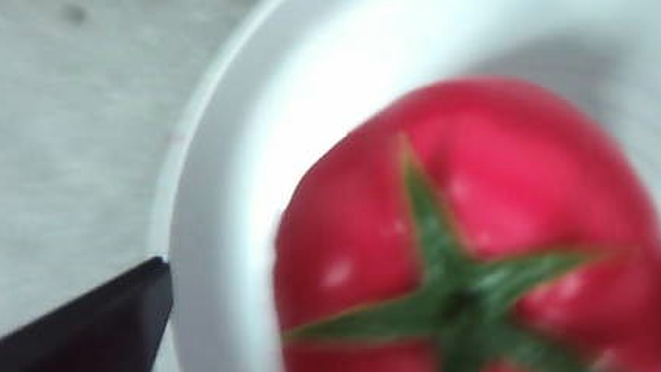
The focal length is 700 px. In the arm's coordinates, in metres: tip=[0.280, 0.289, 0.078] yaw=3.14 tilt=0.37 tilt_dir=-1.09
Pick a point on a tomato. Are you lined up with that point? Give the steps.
Tomato: at (478, 285)
Spot straight below the gripper: (434, 278)
Error right in the image: about 0.010 m
Error up in the image: about 0.006 m
Image right, in the arm's axes = (cos(yaw), sin(yaw)) = (cos(3.14), sin(3.14)) = (-1.000, 0.002)
Image up, in the arm's axes = (-sin(yaw), cos(yaw)) = (-0.002, -1.000)
Move = error right * image right + error up * image up = 0.010 * (-1.000, 0.002) + 0.006 * (-0.002, -1.000) = (-0.010, -0.006) m
Target = tip + move = (0.280, 0.289) + (-0.010, -0.006) = (0.270, 0.283) m
Distance to move = sqrt((-0.010)^2 + (-0.006)^2) = 0.012 m
Lined up (within 0.02 m)? 0.012 < 0.02, so yes
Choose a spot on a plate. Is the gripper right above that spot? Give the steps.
Plate: at (386, 5)
Spot straight below the gripper: (434, 278)
Error right in the image: about -0.019 m
Error up in the image: about 0.052 m
Image right, in the arm's axes = (cos(yaw), sin(yaw)) = (cos(3.14), sin(3.14)) = (-1.000, 0.002)
Image up, in the arm's axes = (-sin(yaw), cos(yaw)) = (-0.002, -1.000)
Move = error right * image right + error up * image up = -0.019 * (-1.000, 0.002) + 0.052 * (-0.002, -1.000) = (0.019, -0.052) m
Target = tip + move = (0.280, 0.289) + (0.019, -0.052) = (0.299, 0.237) m
Distance to move = sqrt(0.019^2 + (-0.052)^2) = 0.055 m
Lined up (within 0.02 m)? 0.055 >= 0.02, so no
